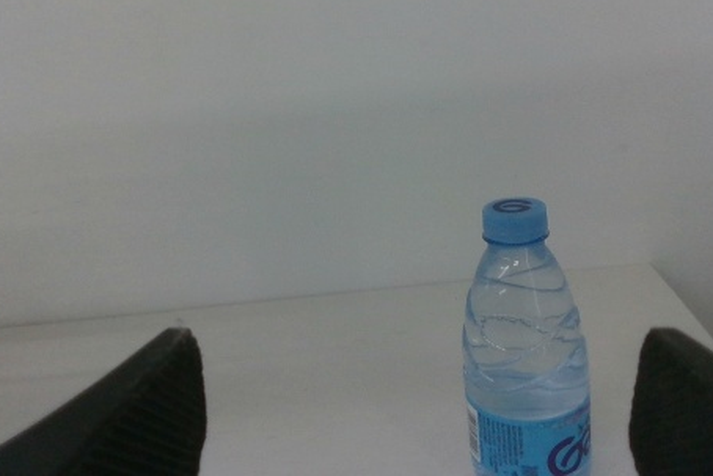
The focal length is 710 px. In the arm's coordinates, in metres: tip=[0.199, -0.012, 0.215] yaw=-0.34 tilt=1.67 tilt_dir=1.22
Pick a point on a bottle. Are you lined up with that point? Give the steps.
Bottle: at (523, 340)
Going straight down, the gripper lands: below the image
Error right in the image ~ 0.051 m
Error up in the image ~ 0.214 m
Image right, in the arm's axes = (cos(yaw), sin(yaw)) = (cos(-0.34), sin(-0.34)) = (0.943, -0.333)
Image up, in the arm's axes = (-sin(yaw), cos(yaw)) = (0.333, 0.943)
Move = error right * image right + error up * image up = 0.051 * (0.943, -0.333) + 0.214 * (0.333, 0.943) = (0.119, 0.185) m
Target = tip + move = (0.199, -0.012) + (0.119, 0.185) = (0.318, 0.173) m
Length of the move = sqrt(0.119**2 + 0.185**2) = 0.220 m
Lined up (within 0.02 m)? 0.220 >= 0.02, so no
